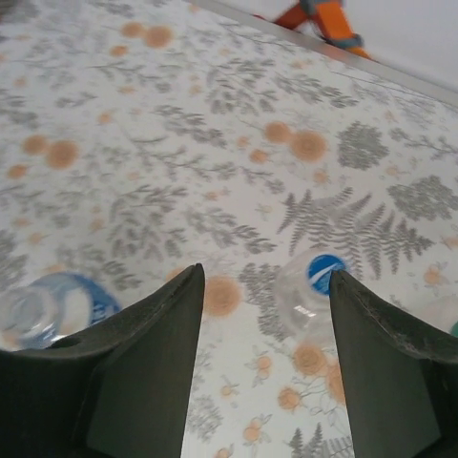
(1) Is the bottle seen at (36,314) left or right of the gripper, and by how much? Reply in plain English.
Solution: 14.5 centimetres to the left, more or less.
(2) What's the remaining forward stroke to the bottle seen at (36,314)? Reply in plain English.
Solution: 2.6 centimetres in the pointing direction.
